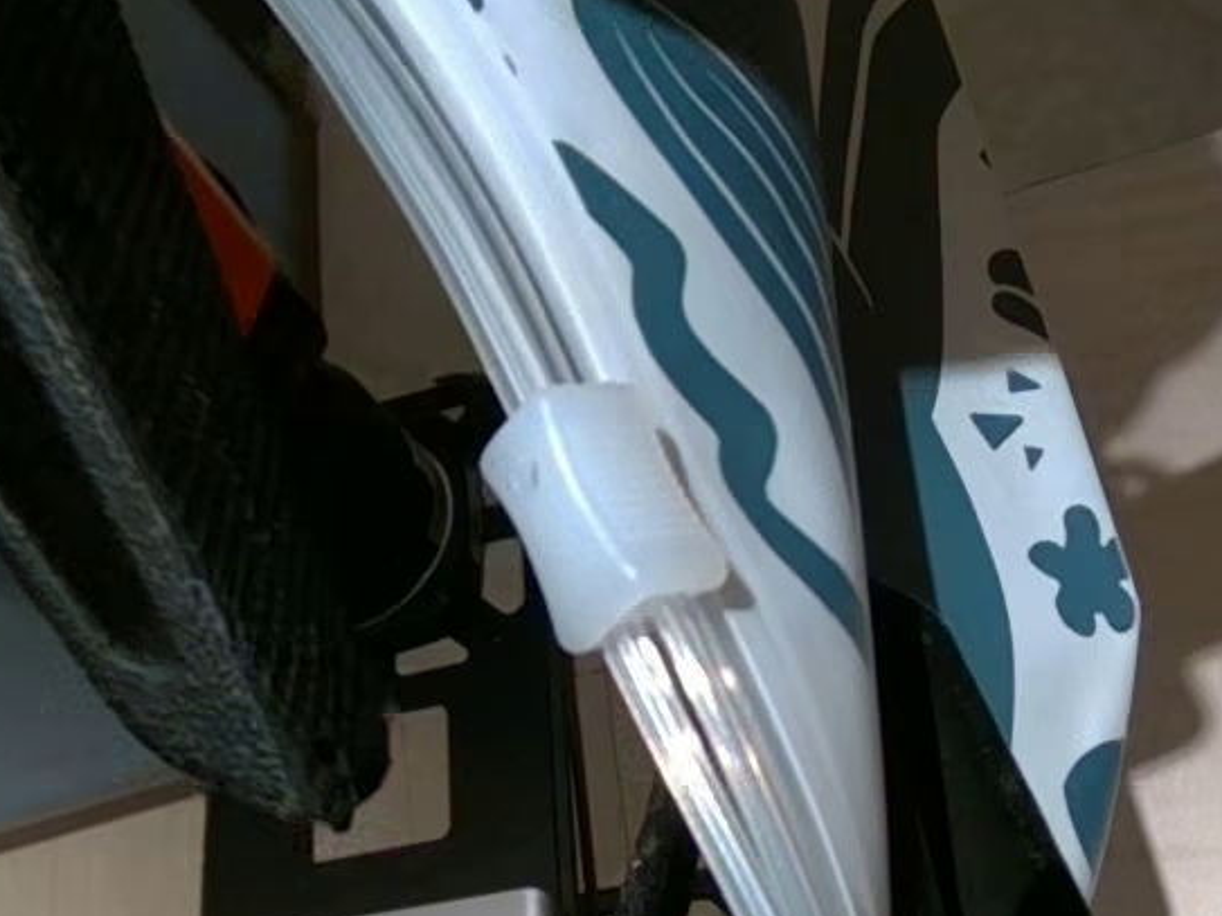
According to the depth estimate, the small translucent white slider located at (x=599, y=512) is 6.6 cm from the camera.
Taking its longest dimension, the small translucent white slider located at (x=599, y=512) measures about 1.2 cm.
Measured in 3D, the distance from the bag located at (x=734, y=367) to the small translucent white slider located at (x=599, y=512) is 1.6 cm.
